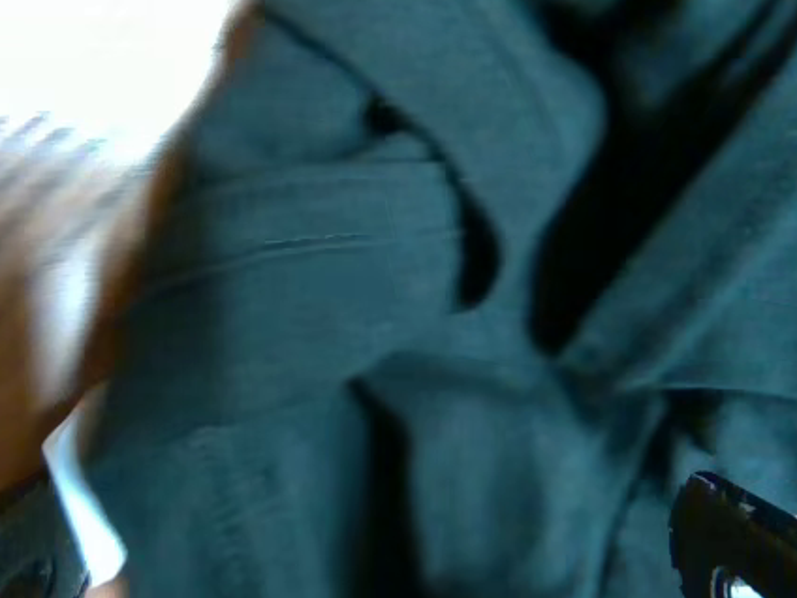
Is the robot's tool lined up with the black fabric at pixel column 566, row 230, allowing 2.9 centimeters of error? Nope
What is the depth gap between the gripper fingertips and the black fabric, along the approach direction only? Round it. 4 centimeters
